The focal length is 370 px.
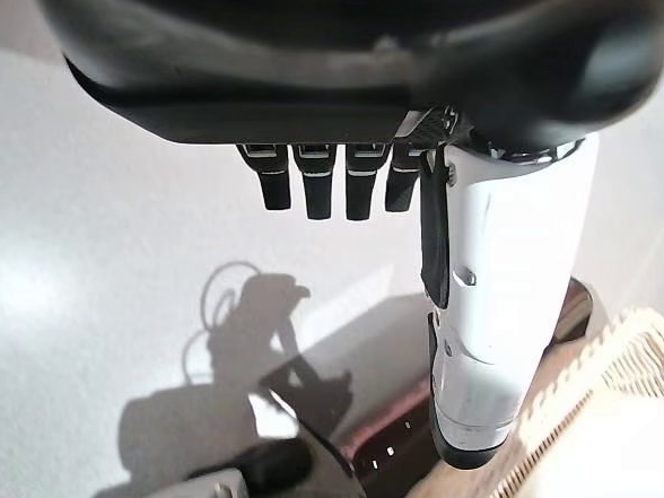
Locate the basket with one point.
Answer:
[604, 372]

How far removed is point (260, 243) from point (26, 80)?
1.558 feet

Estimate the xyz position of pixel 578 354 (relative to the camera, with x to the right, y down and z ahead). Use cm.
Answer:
(16.5, 7.0, 24.0)

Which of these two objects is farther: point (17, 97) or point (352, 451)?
point (17, 97)

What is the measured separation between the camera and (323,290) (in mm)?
609

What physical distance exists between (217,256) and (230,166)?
16.8cm

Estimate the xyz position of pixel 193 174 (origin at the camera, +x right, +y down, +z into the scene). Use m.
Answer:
(-0.235, -0.127, 0.623)

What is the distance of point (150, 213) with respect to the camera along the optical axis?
0.586 m

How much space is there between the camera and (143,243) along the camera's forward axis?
57.0 centimetres

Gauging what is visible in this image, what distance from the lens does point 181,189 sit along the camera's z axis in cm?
61.0

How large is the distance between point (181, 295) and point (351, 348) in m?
0.276

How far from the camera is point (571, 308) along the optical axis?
0.325 meters

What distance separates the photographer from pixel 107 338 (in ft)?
1.705

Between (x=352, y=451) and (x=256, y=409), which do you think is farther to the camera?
(x=256, y=409)

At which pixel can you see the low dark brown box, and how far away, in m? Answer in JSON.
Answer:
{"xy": [400, 450], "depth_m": 0.241}

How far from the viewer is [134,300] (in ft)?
1.779

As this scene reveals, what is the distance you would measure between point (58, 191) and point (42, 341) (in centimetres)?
22.5

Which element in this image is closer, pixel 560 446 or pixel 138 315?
pixel 560 446

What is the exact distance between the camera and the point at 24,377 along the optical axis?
484 millimetres
